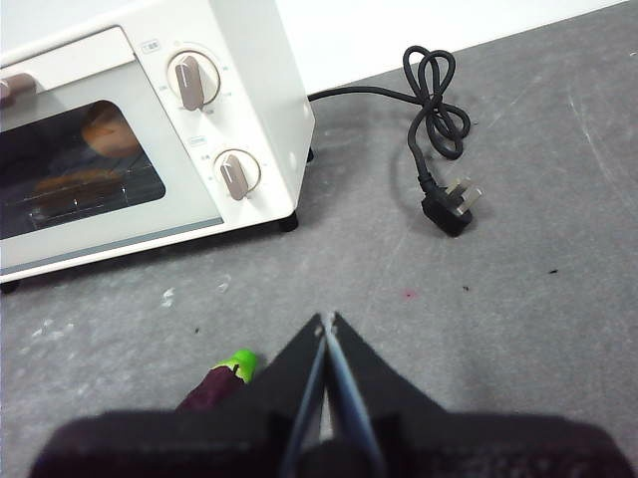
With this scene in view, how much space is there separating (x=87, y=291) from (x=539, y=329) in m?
0.390

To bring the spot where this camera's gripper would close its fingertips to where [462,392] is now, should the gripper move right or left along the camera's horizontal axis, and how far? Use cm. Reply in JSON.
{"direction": "right", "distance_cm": 6.9}

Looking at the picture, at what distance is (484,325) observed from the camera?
10.31 inches

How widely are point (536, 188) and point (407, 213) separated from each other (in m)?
0.101

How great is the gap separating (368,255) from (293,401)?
270mm

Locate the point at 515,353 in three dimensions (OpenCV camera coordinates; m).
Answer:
(0.101, 0.062, 0.241)

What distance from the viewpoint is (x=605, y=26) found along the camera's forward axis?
0.593 metres

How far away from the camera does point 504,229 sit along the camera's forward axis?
325 millimetres

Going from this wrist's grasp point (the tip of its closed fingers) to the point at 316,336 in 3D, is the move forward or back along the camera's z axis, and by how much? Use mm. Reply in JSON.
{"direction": "back", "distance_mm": 23}

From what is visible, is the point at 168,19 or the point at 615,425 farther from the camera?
the point at 168,19

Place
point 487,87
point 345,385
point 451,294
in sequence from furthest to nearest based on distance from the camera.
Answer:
point 487,87 > point 451,294 > point 345,385

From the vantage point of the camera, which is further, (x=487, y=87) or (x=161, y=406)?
(x=487, y=87)

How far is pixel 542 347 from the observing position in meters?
0.240

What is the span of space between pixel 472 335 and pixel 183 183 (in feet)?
0.815

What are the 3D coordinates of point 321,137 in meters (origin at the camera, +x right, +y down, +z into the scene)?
(-0.007, -0.127, 0.571)

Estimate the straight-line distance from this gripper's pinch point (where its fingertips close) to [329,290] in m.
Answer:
0.195

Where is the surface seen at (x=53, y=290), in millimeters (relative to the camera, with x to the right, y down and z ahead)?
(-274, 53, 452)

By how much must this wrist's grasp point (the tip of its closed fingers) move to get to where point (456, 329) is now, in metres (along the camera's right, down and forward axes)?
(0.076, 0.028, 0.132)

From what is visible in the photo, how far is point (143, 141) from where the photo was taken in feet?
1.136

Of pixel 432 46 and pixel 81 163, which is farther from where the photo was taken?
pixel 432 46

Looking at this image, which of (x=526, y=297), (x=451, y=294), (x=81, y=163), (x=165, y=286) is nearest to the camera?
(x=526, y=297)

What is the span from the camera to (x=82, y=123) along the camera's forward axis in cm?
34.0

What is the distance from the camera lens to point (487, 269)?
29.8cm

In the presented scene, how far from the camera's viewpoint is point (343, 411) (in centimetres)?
9.8

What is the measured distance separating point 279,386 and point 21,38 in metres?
0.344

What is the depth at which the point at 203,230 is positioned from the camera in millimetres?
393

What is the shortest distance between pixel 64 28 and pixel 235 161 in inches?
5.50
